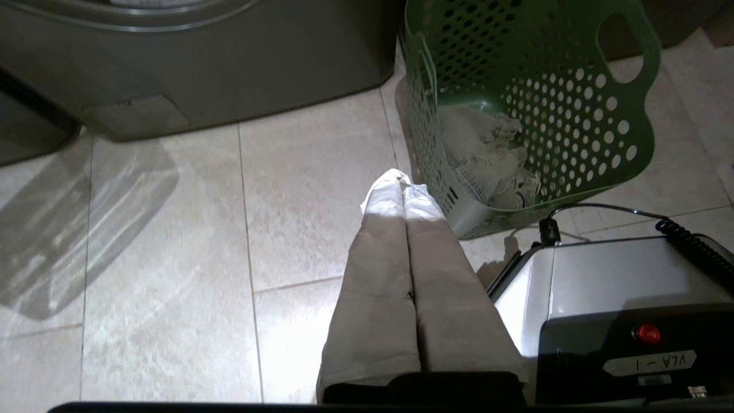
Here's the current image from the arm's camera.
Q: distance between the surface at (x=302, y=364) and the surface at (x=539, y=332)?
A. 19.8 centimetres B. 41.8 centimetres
B
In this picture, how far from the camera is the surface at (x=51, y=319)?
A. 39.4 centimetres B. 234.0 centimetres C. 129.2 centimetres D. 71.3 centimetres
D
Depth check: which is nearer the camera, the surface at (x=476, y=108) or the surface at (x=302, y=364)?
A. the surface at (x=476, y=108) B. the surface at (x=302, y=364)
B
